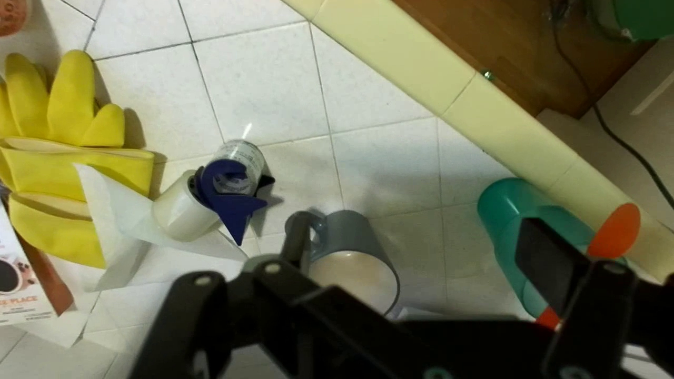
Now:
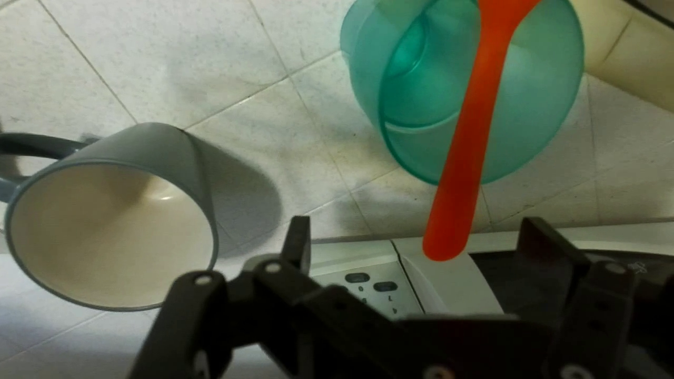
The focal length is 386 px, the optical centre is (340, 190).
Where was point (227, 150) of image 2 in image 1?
[384, 239]
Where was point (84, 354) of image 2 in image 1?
hidden
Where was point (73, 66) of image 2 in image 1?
[327, 174]
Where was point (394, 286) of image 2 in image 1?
hidden
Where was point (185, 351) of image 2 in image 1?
on the gripper
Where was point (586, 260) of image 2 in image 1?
on the gripper
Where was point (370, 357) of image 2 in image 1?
on the gripper
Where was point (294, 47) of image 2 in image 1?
[451, 196]
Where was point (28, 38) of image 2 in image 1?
[312, 156]
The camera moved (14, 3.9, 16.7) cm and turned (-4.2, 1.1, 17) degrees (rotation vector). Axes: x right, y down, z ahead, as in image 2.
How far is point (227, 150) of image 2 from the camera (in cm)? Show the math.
In image 1: (384, 239)
Lens distortion: small
Without the rotation = (384, 239) rotated by (4.2, -1.1, -17) degrees = (385, 197)
Disparity in x = 385 - 227 = 158 px
Pixels from centre = 385 - 340 = 45 px
Depth = (focal length * move right - pixels from centre * move ahead) / disparity = (386 * 14 - 45 * 16.7) / 158 = (5404 - 751.5) / 158 = 4652.5 / 158 = 29.4 cm
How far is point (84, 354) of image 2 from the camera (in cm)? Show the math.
In image 1: hidden, so can't triangulate
Depth ≈ 37.1 cm
